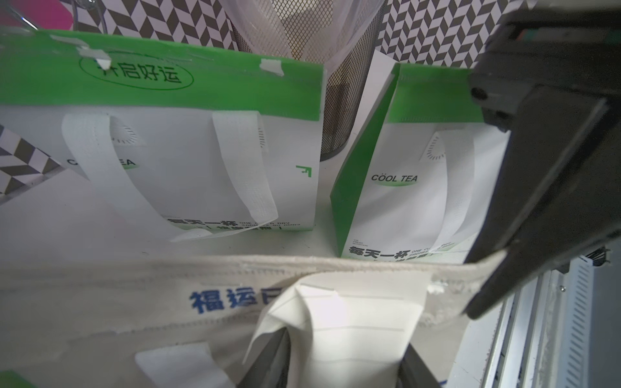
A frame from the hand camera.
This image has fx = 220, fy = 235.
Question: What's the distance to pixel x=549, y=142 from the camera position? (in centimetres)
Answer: It's 6.9 centimetres away.

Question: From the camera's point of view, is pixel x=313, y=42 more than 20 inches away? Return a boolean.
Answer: false

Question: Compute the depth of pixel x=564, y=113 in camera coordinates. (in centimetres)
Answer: About 6.7 centimetres from the camera.

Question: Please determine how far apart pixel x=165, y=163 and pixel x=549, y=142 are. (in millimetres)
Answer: roughly 218 millimetres

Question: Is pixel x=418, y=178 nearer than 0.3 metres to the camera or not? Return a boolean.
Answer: true

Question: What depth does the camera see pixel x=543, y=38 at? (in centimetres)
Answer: Roughly 7.5 centimetres.

